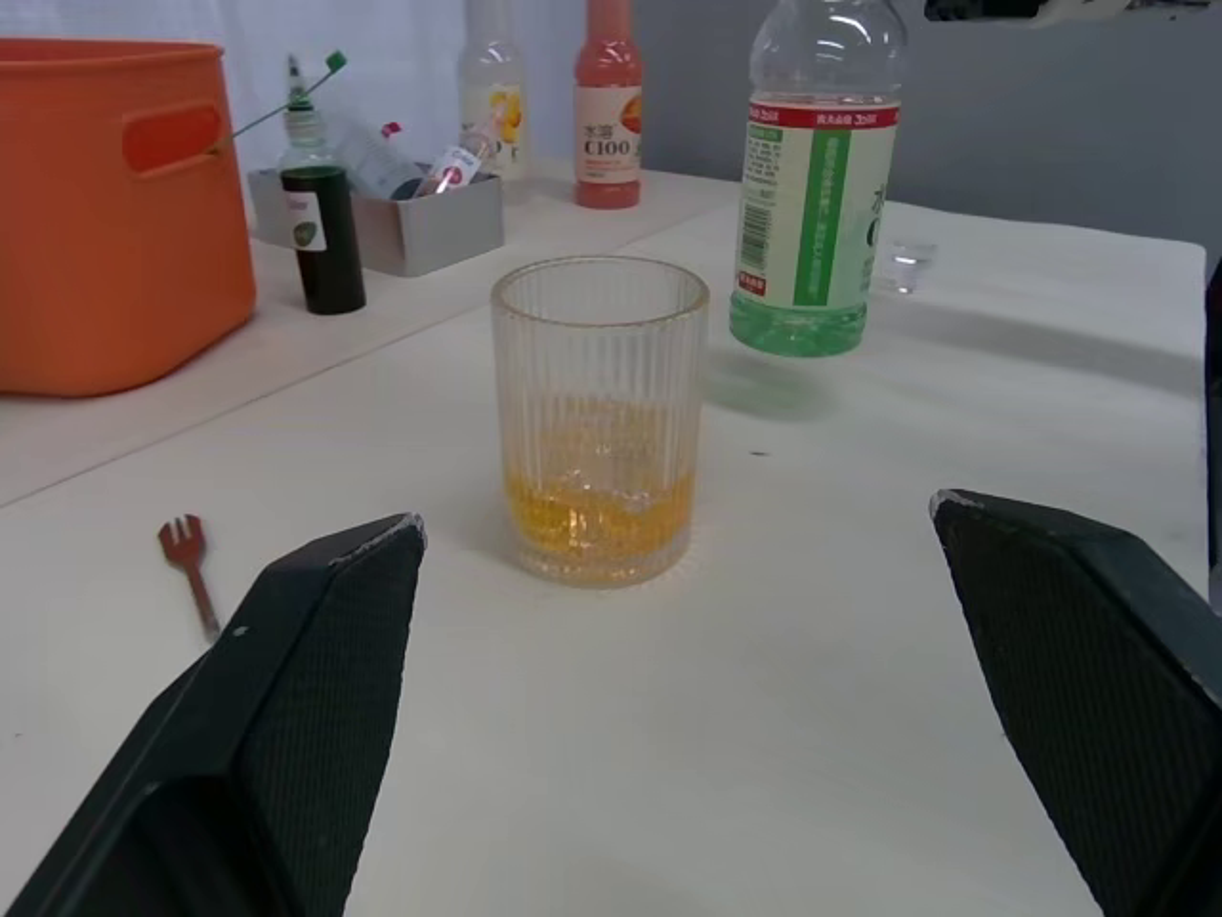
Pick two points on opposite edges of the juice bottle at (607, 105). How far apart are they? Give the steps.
Actual span ≈ 5.9 cm
Edge pixels: (575, 105), (640, 105)
Apparent span = 640 − 575 = 65 px
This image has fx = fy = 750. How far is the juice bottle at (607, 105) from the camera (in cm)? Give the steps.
Depth = focal length × actual span / apparent span = 750 × 5.9 / 65 = 68.1 cm
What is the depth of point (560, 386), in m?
0.22
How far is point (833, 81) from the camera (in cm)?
29.2
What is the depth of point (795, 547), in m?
0.27
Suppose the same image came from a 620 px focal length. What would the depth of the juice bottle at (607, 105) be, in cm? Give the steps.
Depth = focal length × actual span / apparent span = 620 × 5.9 / 65 = 56.3 cm
